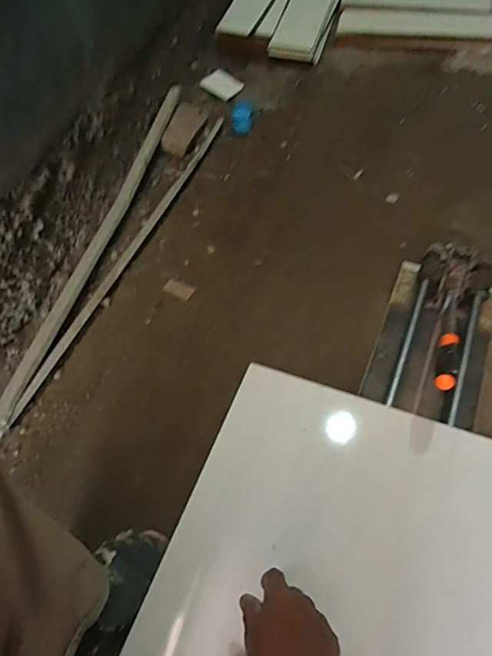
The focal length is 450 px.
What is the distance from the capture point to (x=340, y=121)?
1.388m

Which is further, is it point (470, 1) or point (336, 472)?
point (470, 1)

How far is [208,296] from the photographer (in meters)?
1.023

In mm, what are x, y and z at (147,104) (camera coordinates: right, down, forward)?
(-277, -627, 1256)

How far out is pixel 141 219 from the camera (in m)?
1.149

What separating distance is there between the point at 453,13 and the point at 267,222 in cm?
130.0

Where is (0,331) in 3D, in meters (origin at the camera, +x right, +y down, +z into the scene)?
(-0.486, 0.007, 0.885)

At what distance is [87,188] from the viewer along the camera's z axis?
1.058 meters

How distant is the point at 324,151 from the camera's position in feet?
4.322

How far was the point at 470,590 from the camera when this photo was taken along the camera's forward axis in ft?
1.821

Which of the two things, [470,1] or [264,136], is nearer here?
[264,136]

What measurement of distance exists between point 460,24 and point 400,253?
119.3cm

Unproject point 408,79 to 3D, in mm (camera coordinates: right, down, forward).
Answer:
(540, -826, 1486)

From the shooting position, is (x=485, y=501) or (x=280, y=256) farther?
(x=280, y=256)

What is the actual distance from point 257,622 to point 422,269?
70.3 cm

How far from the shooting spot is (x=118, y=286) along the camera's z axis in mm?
1029

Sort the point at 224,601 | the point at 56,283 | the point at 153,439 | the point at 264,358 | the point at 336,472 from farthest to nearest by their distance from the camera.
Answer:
the point at 56,283 → the point at 264,358 → the point at 153,439 → the point at 336,472 → the point at 224,601

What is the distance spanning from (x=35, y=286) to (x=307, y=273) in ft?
1.942

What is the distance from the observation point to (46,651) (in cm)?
53.2

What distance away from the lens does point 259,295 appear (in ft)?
3.290

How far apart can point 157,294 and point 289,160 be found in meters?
0.606

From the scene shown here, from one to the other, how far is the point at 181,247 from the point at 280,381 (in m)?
0.521

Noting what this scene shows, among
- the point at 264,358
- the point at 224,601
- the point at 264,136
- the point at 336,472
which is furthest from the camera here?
the point at 264,136
